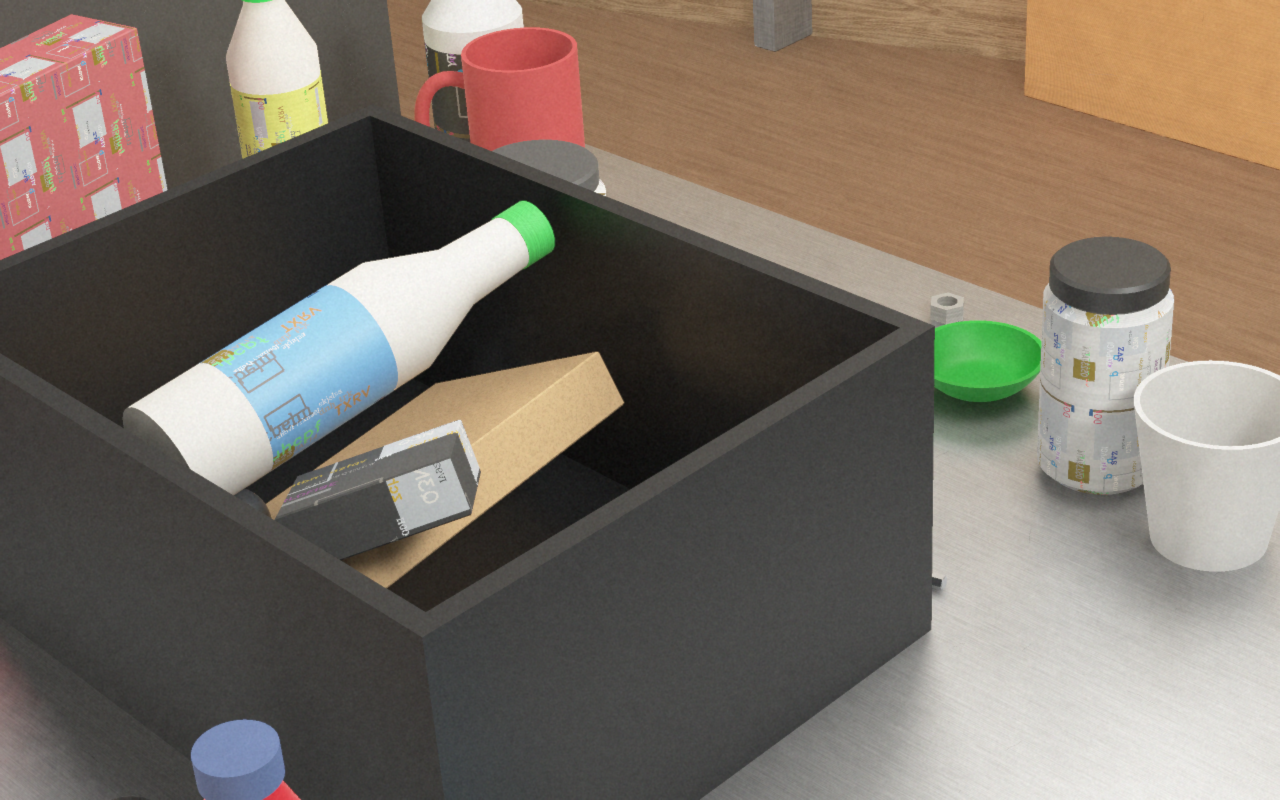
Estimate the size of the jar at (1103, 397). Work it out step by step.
Actual size: about 13.4 cm
Opposite edges: (1100, 494), (1110, 237)
Size in pixels = sqrt((1110 - 1100)^2 + (494 - 237)^2) = 257 px
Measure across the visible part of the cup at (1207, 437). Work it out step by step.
Actual size: about 10.6 cm
Opposite edges: (1207, 361), (1207, 570)
Size in pixels = 570 - 361 = 209 px
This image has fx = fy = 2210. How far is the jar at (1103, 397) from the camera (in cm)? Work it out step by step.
Depth = focal length * actual size / size in pixels = 2210 * 13.4 / 257 = 115.2 cm
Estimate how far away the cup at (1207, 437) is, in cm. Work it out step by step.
Depth = focal length * actual size / size in pixels = 2210 * 10.6 / 209 = 112.1 cm
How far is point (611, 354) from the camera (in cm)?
115.7
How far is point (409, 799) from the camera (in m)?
0.879
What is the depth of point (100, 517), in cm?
98.6
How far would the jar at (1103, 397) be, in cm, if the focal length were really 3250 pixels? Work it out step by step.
Depth = focal length * actual size / size in pixels = 3250 * 13.4 / 257 = 169.5 cm
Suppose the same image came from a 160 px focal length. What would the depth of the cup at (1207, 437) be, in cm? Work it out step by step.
Depth = focal length * actual size / size in pixels = 160 * 10.6 / 209 = 8.1 cm
